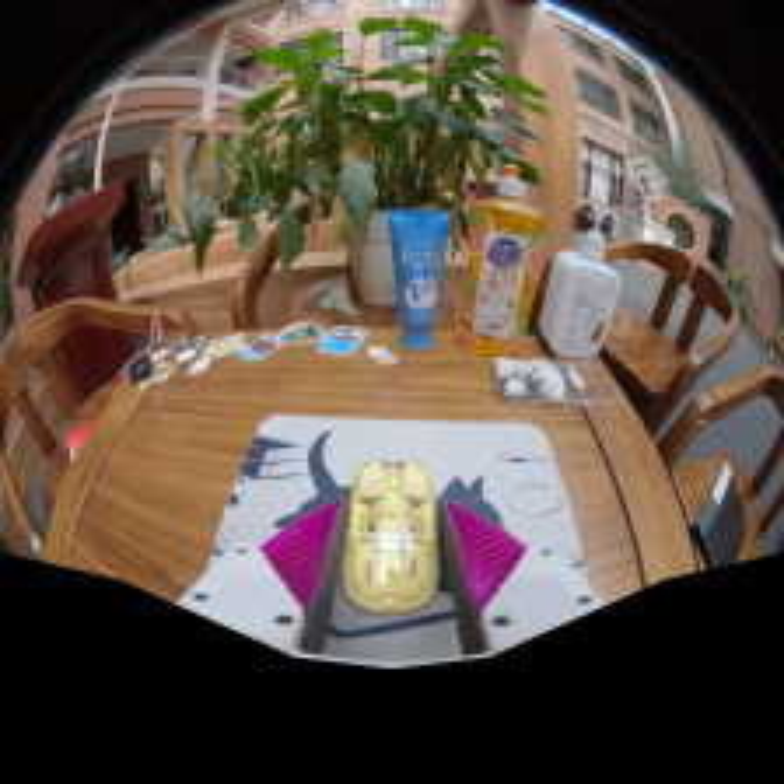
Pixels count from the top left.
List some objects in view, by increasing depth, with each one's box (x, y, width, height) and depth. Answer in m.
1. orange dish soap bottle: [458, 164, 88, 193]; 0.256 m
2. blue face wash tube: [388, 210, 64, 140]; 0.280 m
3. white pump bottle: [539, 231, 84, 126]; 0.284 m
4. clear plastic bag: [494, 357, 122, 49]; 0.290 m
5. colorful sticker: [203, 336, 42, 21]; 0.372 m
6. colorful sticker: [242, 332, 38, 28]; 0.374 m
7. colorful sticker: [318, 326, 50, 31]; 0.374 m
8. colorful sticker: [280, 322, 42, 24]; 0.391 m
9. wooden chair: [231, 224, 235, 105]; 1.372 m

